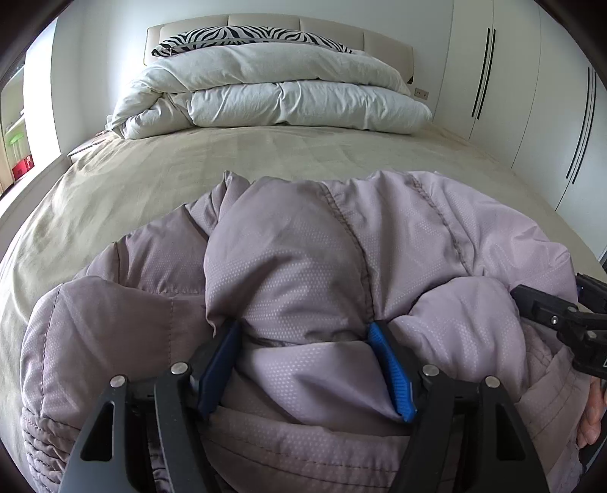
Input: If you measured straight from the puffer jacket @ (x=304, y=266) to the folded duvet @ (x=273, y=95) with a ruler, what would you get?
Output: 557 millimetres
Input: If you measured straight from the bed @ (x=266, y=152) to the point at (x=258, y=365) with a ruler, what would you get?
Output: 354 millimetres
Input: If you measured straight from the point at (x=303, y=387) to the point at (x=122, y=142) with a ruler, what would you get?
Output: 713 millimetres
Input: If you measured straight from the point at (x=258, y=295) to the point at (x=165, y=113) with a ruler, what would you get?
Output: 610 millimetres
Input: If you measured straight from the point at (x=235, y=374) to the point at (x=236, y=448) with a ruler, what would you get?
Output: 34 millimetres
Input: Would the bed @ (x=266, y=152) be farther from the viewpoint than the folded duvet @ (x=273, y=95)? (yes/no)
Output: no
